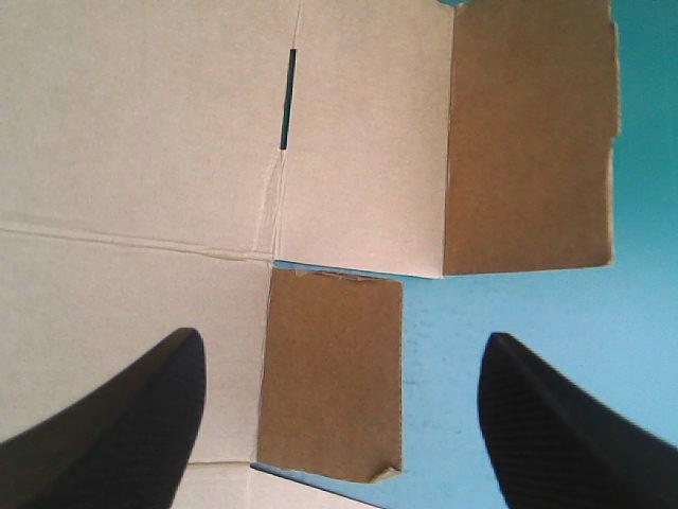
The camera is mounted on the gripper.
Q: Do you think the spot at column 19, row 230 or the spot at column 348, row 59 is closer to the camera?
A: That's the spot at column 19, row 230.
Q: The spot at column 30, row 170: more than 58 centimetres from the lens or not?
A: No
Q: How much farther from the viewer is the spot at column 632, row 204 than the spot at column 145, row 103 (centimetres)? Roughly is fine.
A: Depth difference is 11 centimetres.
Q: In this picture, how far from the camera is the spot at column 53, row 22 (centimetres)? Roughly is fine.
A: Somewhere near 25 centimetres.
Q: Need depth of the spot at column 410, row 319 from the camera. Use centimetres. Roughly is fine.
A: Close to 31 centimetres.
